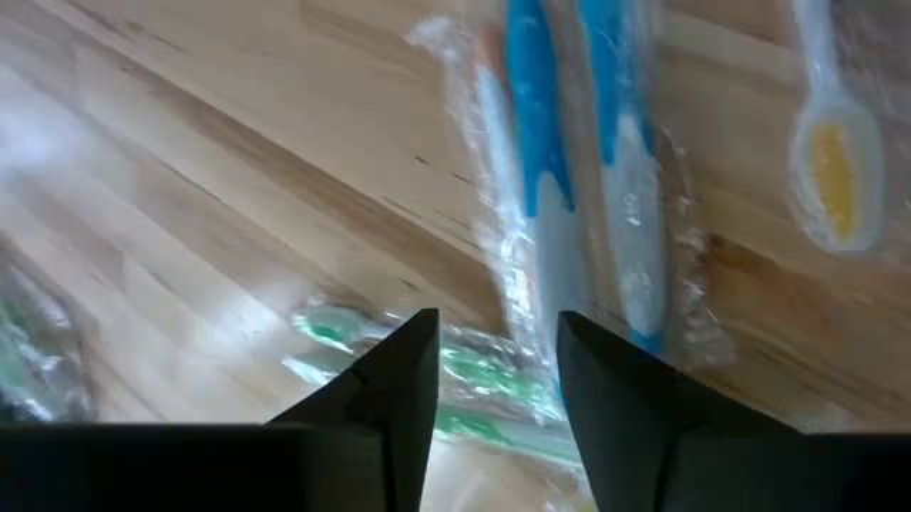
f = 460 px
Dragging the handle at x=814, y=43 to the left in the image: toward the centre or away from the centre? toward the centre
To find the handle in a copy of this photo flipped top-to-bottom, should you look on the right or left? right
